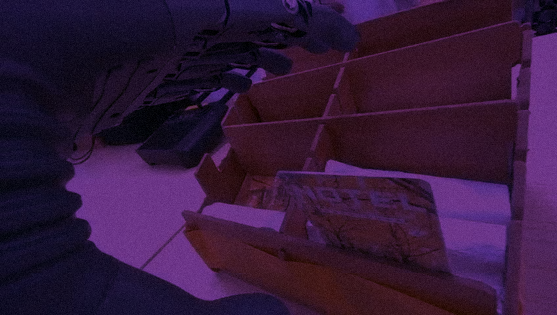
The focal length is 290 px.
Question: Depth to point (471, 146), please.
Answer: 14.9 cm

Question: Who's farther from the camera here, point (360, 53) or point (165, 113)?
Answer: point (165, 113)

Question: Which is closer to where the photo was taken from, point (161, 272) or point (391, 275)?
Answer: point (391, 275)

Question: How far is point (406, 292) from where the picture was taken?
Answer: 11.8 cm

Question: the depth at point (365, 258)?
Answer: 12.3 cm

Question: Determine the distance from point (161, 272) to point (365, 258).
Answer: 23.2 cm

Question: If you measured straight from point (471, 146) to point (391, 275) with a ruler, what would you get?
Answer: 8.4 cm

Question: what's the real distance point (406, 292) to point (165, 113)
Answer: 82.0 cm

